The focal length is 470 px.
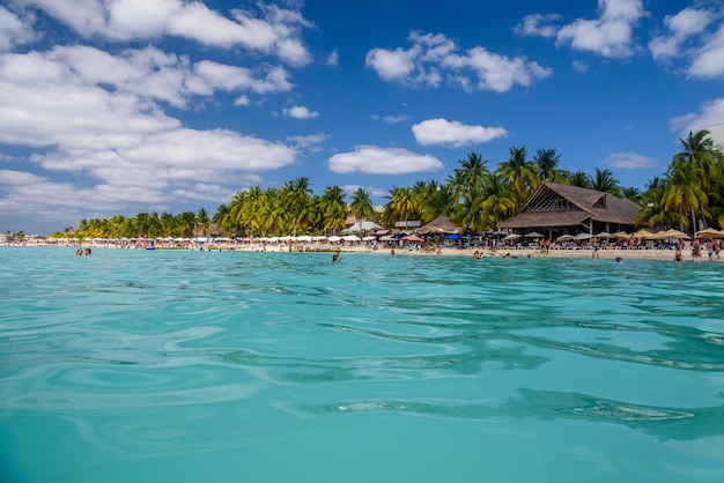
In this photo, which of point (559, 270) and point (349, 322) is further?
point (559, 270)

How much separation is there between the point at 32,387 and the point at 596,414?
5.18 meters

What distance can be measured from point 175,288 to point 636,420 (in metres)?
12.6

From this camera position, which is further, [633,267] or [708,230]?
[708,230]

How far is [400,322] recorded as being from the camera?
26.5 ft

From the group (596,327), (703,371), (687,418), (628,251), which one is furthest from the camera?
(628,251)

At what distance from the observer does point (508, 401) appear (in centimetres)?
421

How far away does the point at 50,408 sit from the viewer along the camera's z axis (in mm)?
4074

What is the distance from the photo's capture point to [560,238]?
41.9 metres

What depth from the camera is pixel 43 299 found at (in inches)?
439

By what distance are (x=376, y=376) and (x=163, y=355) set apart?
272cm

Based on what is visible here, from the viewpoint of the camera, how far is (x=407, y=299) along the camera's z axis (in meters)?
11.4

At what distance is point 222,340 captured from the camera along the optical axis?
6734 mm

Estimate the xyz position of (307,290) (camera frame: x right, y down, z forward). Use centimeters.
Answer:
(-158, 141, 1358)

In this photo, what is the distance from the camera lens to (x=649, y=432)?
11.6 ft

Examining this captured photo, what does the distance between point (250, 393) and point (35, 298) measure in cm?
976

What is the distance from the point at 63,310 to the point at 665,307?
40.9 ft

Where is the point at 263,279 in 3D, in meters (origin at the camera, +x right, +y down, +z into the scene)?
(-3.64, 1.38, 17.42)

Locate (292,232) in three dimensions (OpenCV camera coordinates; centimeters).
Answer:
(-1063, -132, 7194)

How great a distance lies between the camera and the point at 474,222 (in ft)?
167

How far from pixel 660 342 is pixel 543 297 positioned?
212 inches

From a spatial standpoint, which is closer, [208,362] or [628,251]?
[208,362]

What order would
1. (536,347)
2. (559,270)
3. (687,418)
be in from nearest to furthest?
1. (687,418)
2. (536,347)
3. (559,270)
